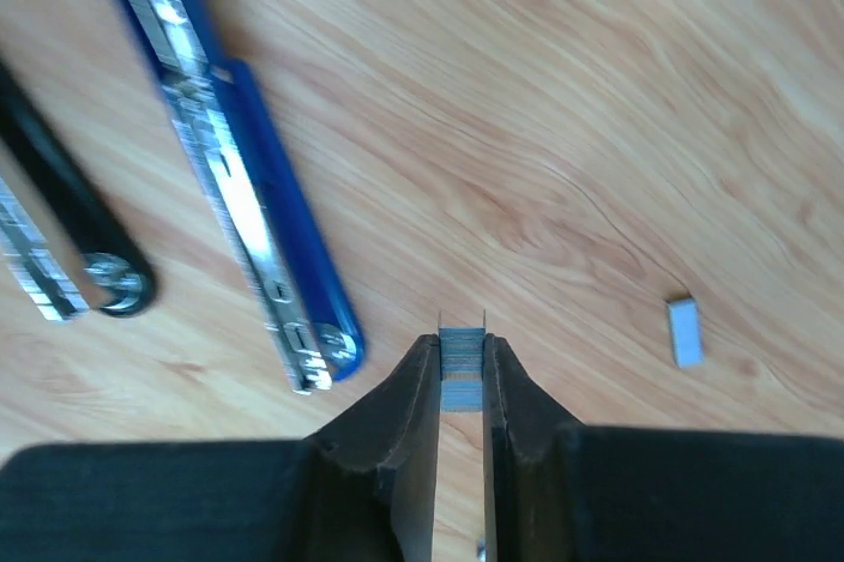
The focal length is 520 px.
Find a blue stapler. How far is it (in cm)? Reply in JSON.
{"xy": [229, 138], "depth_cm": 19.8}
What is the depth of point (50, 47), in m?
0.211
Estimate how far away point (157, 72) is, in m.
0.191
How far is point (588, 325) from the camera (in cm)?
25.8
